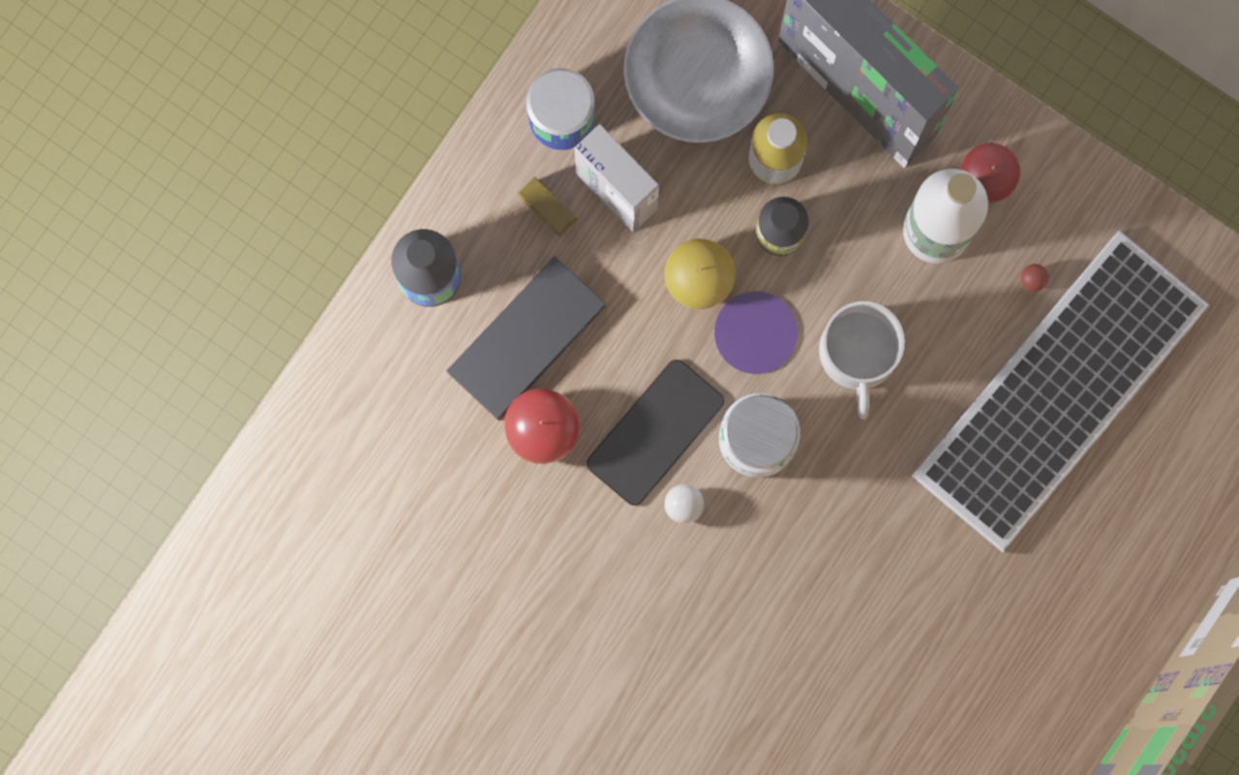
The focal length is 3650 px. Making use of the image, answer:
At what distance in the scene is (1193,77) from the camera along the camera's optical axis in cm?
470.9

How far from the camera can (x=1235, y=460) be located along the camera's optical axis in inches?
158.92

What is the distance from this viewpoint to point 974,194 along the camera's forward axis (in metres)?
3.763

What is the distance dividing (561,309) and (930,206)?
444 mm

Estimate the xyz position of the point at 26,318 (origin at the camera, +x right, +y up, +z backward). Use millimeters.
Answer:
(-761, 89, -4680)

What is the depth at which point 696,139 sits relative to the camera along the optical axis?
158.75 inches

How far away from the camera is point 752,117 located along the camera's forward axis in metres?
4.032

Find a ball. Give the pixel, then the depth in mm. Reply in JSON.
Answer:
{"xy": [1035, 277], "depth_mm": 4026}

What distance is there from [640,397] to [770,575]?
24.3cm

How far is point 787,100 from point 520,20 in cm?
73.0

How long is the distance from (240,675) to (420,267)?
0.508m

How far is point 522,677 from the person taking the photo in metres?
4.013

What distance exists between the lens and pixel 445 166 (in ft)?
13.357

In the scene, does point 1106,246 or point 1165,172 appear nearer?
point 1106,246

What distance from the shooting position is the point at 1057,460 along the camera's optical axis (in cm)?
402.0

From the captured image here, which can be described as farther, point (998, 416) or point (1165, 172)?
point (1165, 172)

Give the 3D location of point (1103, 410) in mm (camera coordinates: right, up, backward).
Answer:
(535, -25, -4025)
